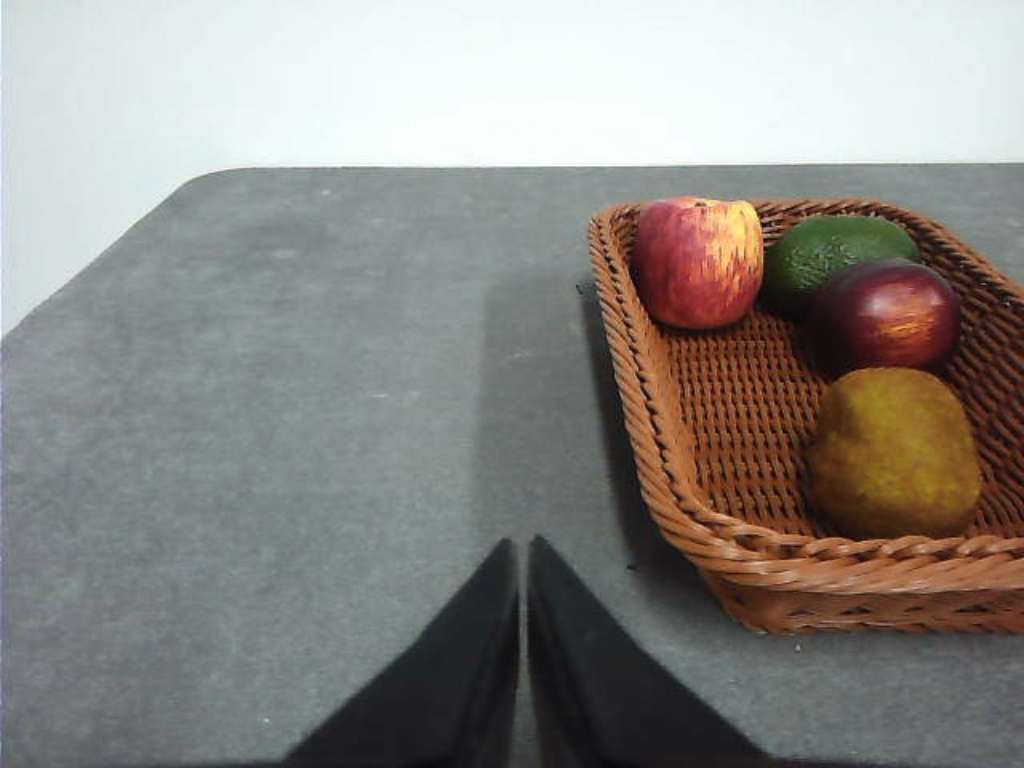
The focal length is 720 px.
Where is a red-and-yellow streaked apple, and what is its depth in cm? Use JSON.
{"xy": [698, 261], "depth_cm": 36.8}
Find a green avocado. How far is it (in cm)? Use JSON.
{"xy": [836, 255], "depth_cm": 38.1}
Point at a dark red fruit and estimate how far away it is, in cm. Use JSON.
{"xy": [887, 316], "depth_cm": 32.9}
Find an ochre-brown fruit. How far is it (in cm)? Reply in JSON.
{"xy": [890, 455], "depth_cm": 24.6}
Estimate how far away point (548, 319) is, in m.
0.443
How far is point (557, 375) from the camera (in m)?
0.389
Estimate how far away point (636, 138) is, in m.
0.691
